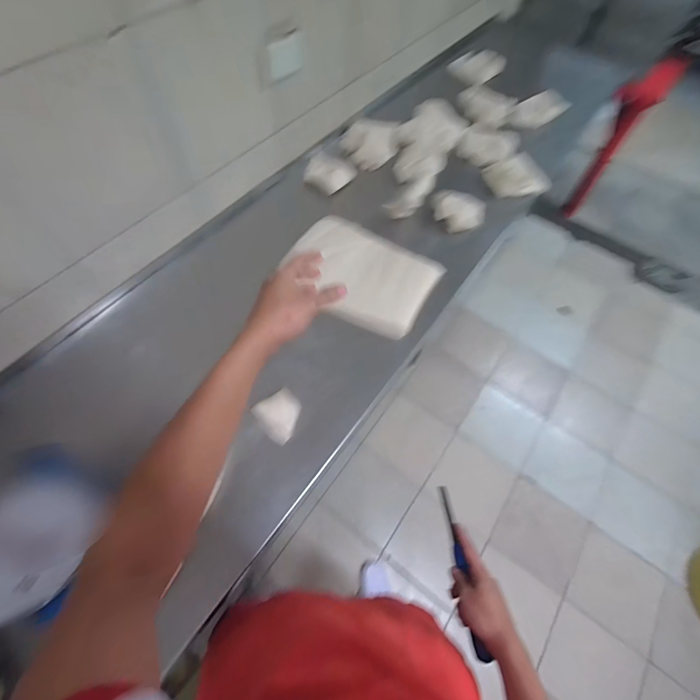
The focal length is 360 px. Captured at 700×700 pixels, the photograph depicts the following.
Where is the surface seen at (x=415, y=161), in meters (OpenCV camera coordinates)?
(0.194, -0.553, 1.048)

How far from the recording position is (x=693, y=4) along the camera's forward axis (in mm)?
1637

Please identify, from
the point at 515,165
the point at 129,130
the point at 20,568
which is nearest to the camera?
the point at 20,568

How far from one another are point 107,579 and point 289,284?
0.966 feet

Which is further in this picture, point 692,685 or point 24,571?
point 692,685

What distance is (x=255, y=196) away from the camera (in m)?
0.984

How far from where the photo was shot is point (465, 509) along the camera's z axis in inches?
57.70

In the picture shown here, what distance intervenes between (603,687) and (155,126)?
2011 mm

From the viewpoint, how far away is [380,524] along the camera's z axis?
137.7 cm

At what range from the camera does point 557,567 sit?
4.309 feet

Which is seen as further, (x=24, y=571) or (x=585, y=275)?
(x=585, y=275)

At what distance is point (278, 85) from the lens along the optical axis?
0.834 meters

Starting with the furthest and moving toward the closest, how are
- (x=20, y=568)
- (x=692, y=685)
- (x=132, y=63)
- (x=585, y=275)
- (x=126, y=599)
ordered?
(x=585, y=275), (x=692, y=685), (x=132, y=63), (x=20, y=568), (x=126, y=599)

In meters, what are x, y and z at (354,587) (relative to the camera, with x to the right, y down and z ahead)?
(0.017, 0.839, 1.273)

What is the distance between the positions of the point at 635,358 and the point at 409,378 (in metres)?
1.187

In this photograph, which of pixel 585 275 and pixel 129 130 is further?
pixel 585 275

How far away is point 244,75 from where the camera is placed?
75.2 centimetres

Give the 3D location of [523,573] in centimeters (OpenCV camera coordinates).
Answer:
(64.5, 82.8, 133.9)

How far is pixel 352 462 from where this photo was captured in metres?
1.411

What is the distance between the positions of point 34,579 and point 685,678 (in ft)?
6.088

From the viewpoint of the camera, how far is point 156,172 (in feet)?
2.423

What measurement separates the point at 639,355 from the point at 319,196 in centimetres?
177.8

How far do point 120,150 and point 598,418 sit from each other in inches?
87.61
